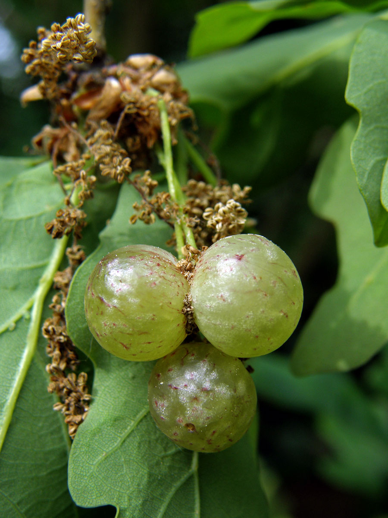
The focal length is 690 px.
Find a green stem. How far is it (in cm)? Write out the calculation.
Pixel: (172, 174)
Opposite edges: (152, 92), (180, 252)
Apparent size = √((180 − 152)² + (252 − 92)²) = 162 px
Actual size ≈ 1.9 cm
Distance = focal length × actual size / apparent size = 690 × 1.9 / 162 = 8.1 cm
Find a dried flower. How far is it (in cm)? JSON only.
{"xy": [225, 218], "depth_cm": 7.6}
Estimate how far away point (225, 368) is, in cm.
6.9
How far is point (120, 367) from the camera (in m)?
0.077
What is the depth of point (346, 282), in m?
0.092
